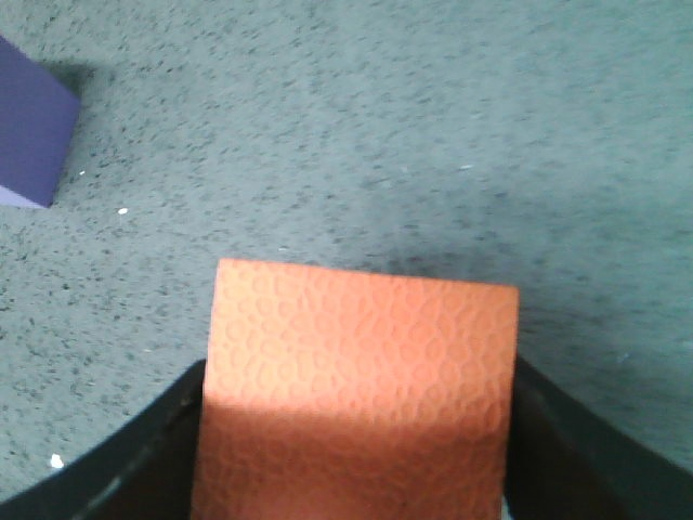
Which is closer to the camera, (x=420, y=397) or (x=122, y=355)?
(x=420, y=397)

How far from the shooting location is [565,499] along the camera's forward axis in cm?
6.3

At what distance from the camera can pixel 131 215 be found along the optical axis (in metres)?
0.25

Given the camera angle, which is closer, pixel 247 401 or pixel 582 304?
pixel 247 401

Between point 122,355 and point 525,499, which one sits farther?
point 122,355

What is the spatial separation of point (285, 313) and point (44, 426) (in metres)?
0.18

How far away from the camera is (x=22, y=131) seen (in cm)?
23.4

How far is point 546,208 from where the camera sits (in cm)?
22.3

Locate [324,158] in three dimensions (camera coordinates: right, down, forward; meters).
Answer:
(-0.009, -0.041, 0.245)

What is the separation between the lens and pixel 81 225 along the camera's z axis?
253mm

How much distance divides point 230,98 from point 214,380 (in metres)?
0.19

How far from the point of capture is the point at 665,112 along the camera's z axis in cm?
22.6

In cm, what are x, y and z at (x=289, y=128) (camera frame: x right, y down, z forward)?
(-2.5, -5.6, 25.2)

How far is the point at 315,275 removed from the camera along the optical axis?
4.02 inches

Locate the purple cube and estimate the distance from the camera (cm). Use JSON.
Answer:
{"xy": [30, 119], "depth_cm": 23.9}

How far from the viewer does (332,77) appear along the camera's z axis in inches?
10.10

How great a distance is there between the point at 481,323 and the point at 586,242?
0.14 meters

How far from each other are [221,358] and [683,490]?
7.3 cm
